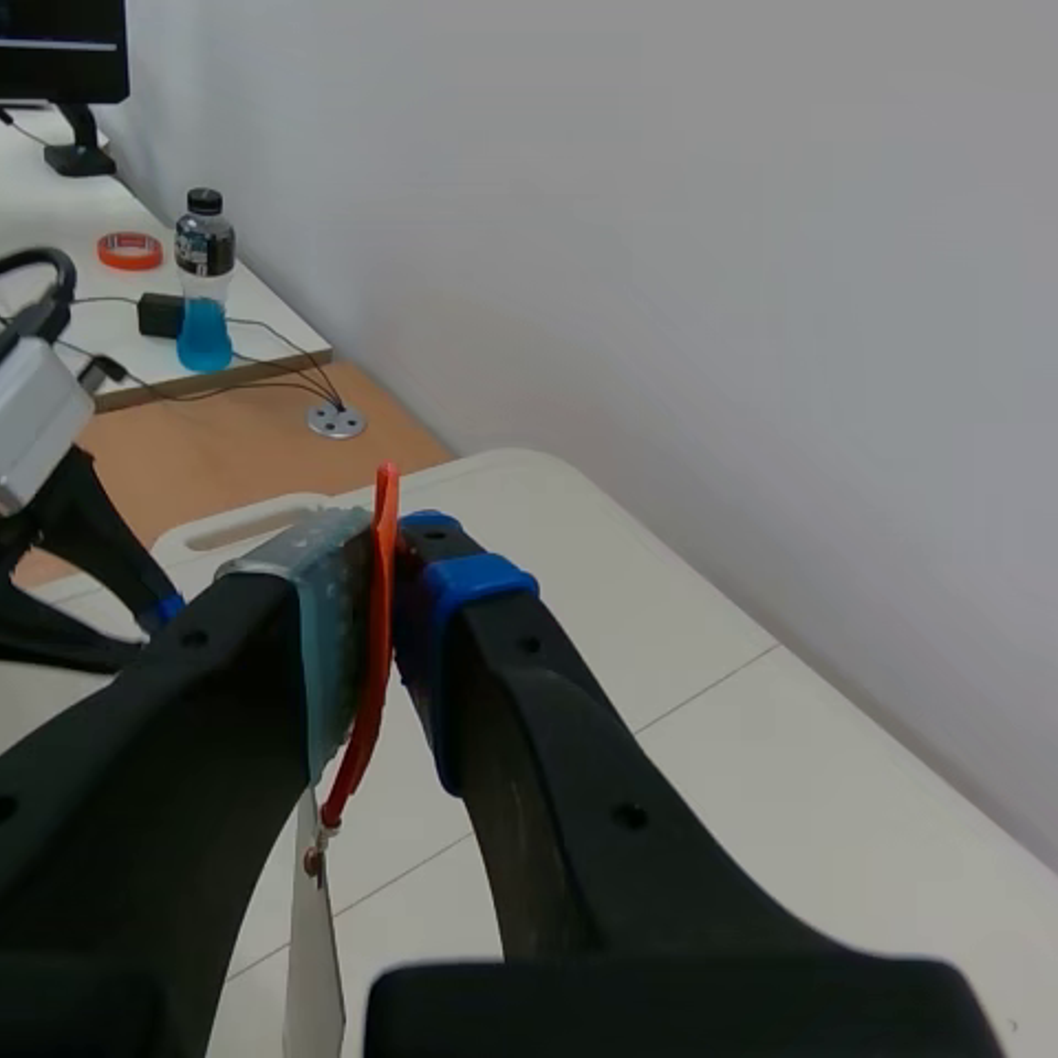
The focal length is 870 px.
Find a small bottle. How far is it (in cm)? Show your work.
Pixel: (206, 243)
Endpoints: (206, 188), (206, 371)
Span in pixels = 371 - 188 = 183 px
Actual span ~ 22.4 cm
Distance = focal length * actual span / span in pixels = 870 * 22.4 / 183 = 106.5 cm
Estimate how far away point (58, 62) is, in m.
1.221
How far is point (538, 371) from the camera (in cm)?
92.0
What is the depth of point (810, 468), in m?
0.706
